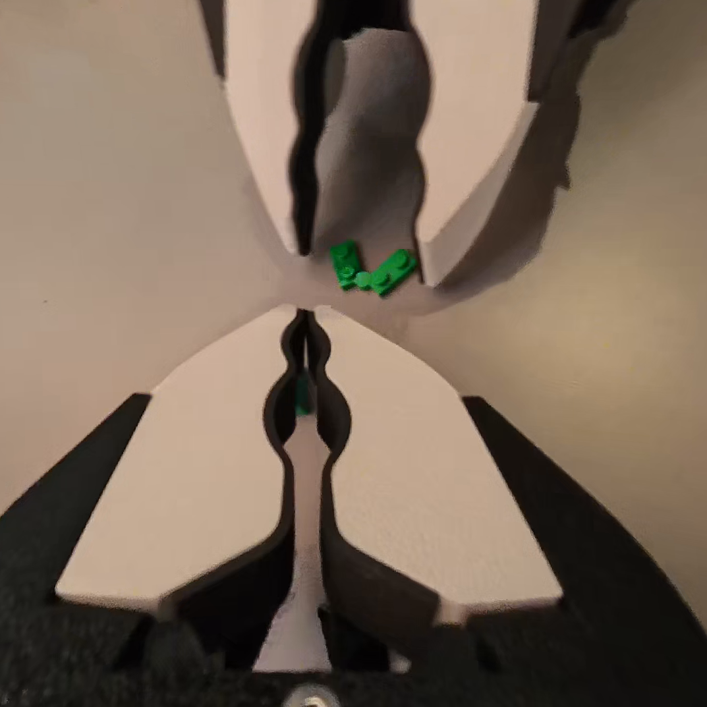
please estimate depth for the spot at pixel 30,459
The spot at pixel 30,459 appears at a camera distance of 7.3 in.

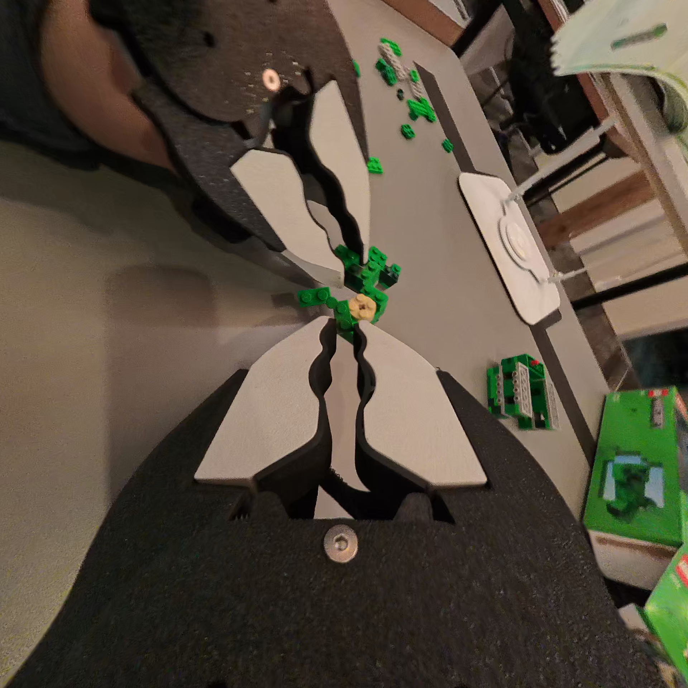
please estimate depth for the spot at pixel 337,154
The spot at pixel 337,154 appears at a camera distance of 5.7 in.

